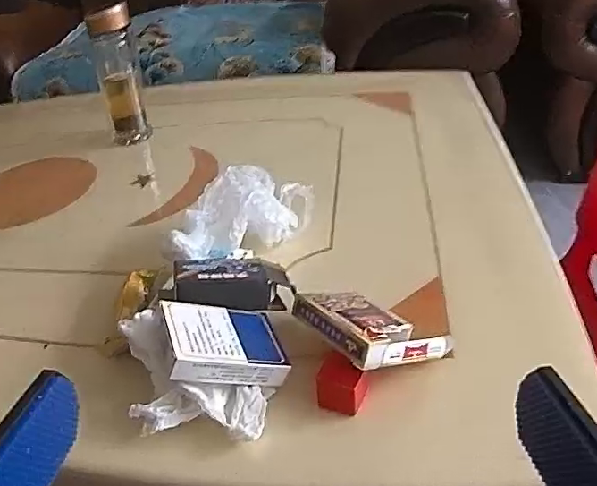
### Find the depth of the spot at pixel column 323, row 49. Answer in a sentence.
In this image, the depth of the spot at pixel column 323, row 49 is roughly 130.2 cm.

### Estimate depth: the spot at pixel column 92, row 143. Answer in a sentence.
Measured from the camera, the spot at pixel column 92, row 143 is 80.5 cm away.

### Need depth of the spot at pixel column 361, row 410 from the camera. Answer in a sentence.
From the viewpoint of this photo, the spot at pixel column 361, row 410 is 37.2 cm away.

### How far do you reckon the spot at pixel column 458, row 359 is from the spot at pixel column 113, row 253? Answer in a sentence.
distance from the spot at pixel column 458, row 359 to the spot at pixel column 113, row 253 is roughly 35.7 cm

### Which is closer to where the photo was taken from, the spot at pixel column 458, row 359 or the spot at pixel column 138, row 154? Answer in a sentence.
The nearer to the camera, of the spot at pixel column 458, row 359 and the spot at pixel column 138, row 154, is the spot at pixel column 458, row 359.

